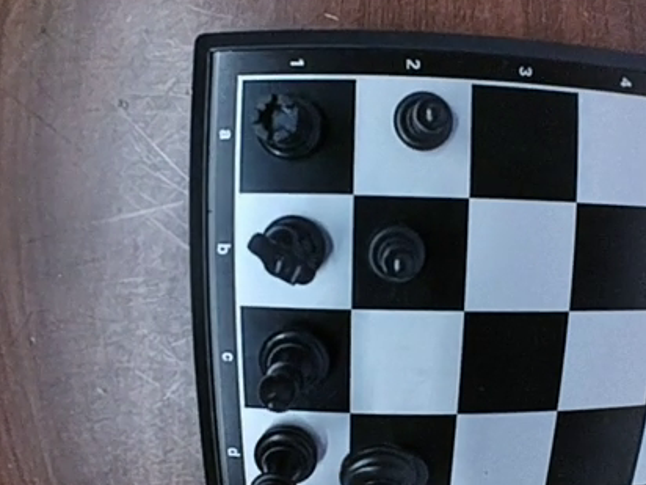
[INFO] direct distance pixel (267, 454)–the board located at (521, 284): 87 millimetres.
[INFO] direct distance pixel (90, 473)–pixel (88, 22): 164 millimetres.
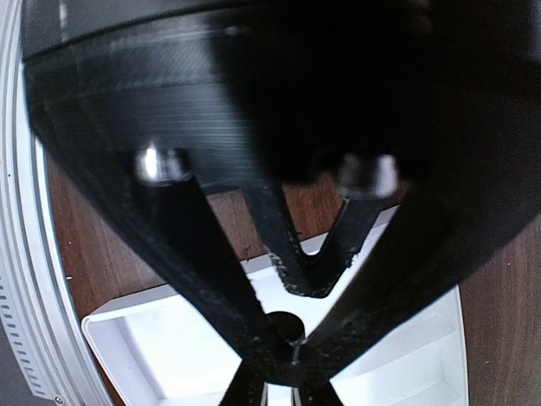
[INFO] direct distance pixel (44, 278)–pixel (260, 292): 206 millimetres.
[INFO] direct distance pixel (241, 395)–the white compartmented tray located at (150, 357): 199 millimetres.
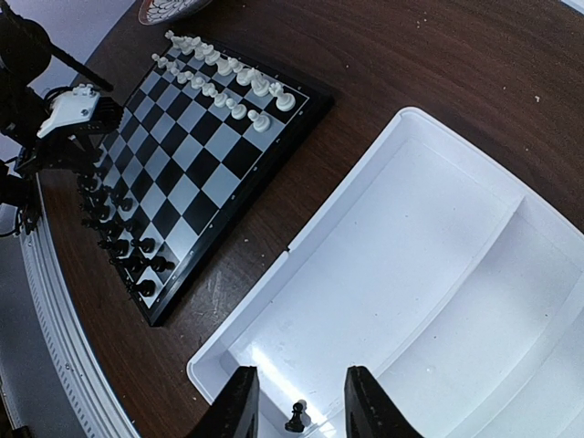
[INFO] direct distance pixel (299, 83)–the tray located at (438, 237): 181 millimetres.
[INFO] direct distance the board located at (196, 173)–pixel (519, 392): 338 millimetres.
